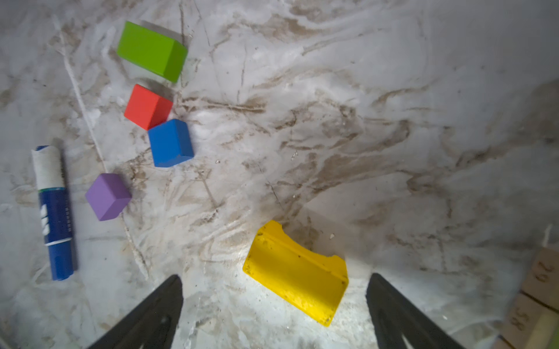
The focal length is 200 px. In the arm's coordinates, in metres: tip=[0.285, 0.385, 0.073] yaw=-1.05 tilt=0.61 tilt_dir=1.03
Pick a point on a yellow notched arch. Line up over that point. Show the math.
Yellow notched arch: at (295, 273)
Where the gripper would land: (284, 267)
Offset right in the image ≈ 0.006 m
Offset up in the image ≈ -0.003 m
Image right, in the arm's axes = (cos(yaw), sin(yaw)) = (cos(-1.05), sin(-1.05)) = (0.498, -0.867)
Image up, in the arm's axes = (-sin(yaw), cos(yaw)) = (0.867, 0.498)
Move = offset right * image right + offset up * image up = 0.006 * (0.498, -0.867) + (-0.003) * (0.867, 0.498) = (0.000, -0.007) m
Goal = tip + move = (0.285, 0.385) + (0.000, -0.007) = (0.285, 0.378) m
Distance to move = sqrt(0.000^2 + (-0.007)^2) = 0.007 m
Lined up before the move (within 0.02 m)? 0.007 < 0.02, so yes
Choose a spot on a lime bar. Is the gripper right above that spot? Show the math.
Lime bar: at (151, 51)
Where the gripper would land: (284, 267)
Offset right in the image ≈ -0.118 m
Offset up in the image ≈ 0.151 m
Image right, in the arm's axes = (cos(yaw), sin(yaw)) = (cos(-1.05), sin(-1.05)) = (0.498, -0.867)
Image up, in the arm's axes = (-sin(yaw), cos(yaw)) = (0.867, 0.498)
Move = offset right * image right + offset up * image up = -0.118 * (0.498, -0.867) + 0.151 * (0.867, 0.498) = (0.072, 0.178) m
Goal = tip + move = (0.285, 0.385) + (0.072, 0.178) = (0.357, 0.563) m
Distance to move = sqrt(0.072^2 + 0.178^2) = 0.192 m
Lined up (within 0.02 m)? 0.192 >= 0.02, so no
